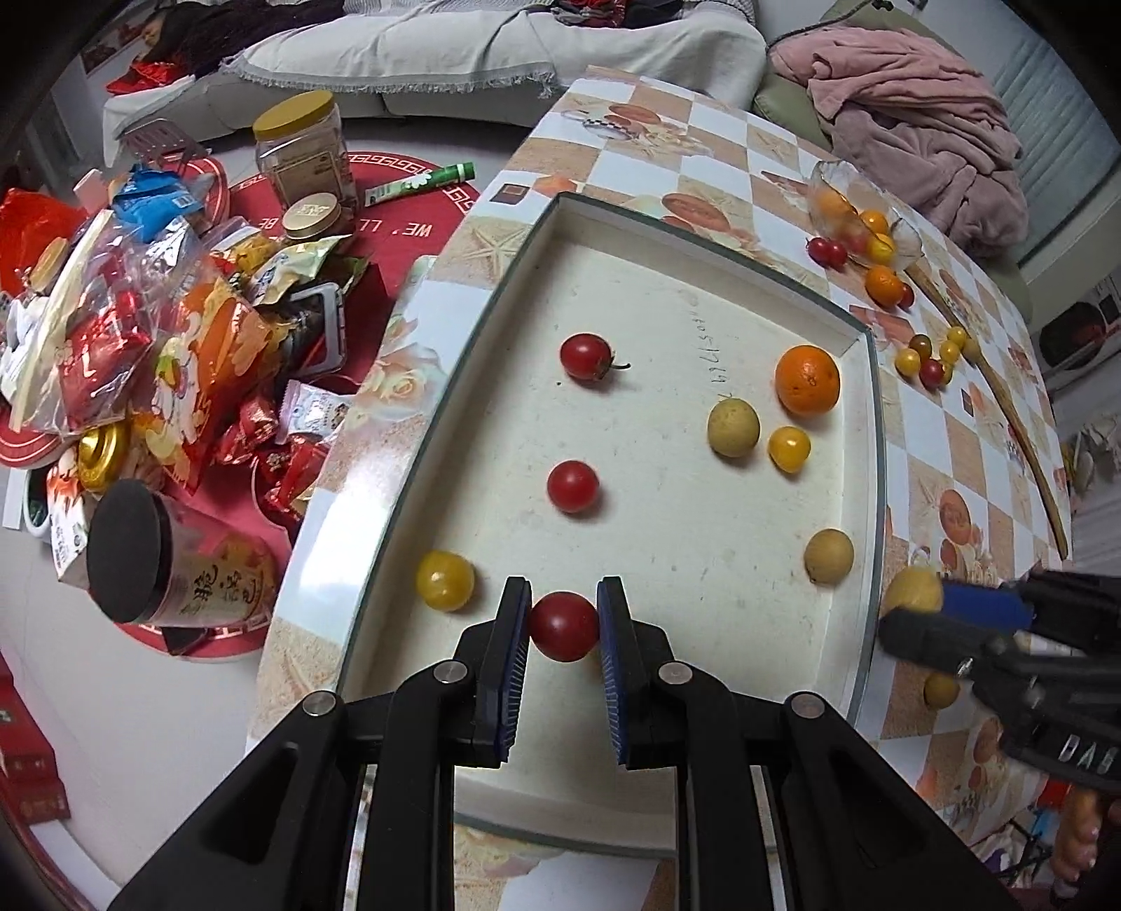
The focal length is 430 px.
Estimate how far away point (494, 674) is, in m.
0.079
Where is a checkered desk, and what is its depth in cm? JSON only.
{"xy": [932, 449], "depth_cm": 23.7}
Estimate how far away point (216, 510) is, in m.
0.319
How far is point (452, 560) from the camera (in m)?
0.154
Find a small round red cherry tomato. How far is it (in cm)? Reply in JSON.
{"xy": [562, 626], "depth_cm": 11.3}
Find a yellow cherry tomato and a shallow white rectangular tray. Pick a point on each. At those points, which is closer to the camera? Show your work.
Yellow cherry tomato: at (445, 580), depth: about 14.9 cm
Shallow white rectangular tray: at (873, 449), depth: about 19.0 cm
Compare the depths: 14.9 < 19.0
Closer: yellow cherry tomato
